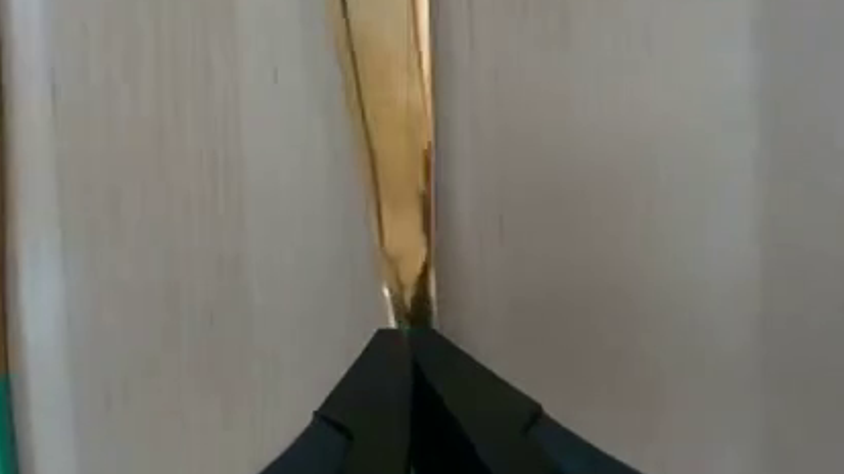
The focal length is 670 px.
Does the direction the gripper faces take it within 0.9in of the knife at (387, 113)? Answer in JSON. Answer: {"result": false}
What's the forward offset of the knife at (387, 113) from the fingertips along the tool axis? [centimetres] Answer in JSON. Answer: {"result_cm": 2.8}
